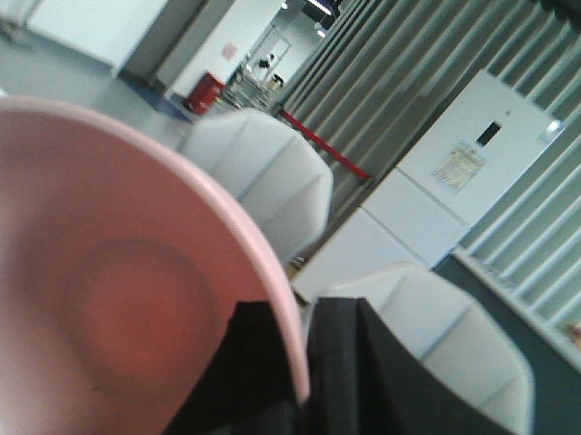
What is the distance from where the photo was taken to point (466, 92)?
280.9 cm

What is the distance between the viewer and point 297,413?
0.087 meters

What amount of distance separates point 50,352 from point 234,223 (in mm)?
97

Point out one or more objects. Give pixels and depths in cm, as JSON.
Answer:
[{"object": "pink bowl", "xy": [101, 304], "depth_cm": 15.8}]

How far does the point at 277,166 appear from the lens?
4.875 ft

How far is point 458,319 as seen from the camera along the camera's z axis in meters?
1.002

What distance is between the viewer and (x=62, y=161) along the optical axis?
129mm

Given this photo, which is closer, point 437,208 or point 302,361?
point 302,361

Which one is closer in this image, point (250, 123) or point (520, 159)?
point (250, 123)

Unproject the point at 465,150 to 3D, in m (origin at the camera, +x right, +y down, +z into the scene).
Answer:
(1.036, -0.396, 2.805)

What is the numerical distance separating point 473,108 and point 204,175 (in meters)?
2.970

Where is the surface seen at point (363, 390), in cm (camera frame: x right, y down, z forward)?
(1.3, 3.2, 8.8)

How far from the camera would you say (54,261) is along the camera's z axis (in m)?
0.154

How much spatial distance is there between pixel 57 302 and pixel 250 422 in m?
0.105

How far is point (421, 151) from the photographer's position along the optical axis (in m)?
2.883

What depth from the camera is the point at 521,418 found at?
866 millimetres

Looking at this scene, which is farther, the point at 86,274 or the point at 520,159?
the point at 520,159

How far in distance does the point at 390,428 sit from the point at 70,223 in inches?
4.58
